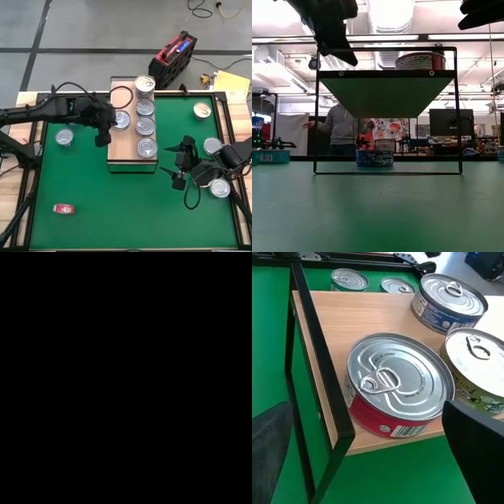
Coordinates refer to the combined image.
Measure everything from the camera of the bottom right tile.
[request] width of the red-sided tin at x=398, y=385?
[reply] Something like 3.2 inches.
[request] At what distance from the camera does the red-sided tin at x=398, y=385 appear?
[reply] Close to 7.1 inches.
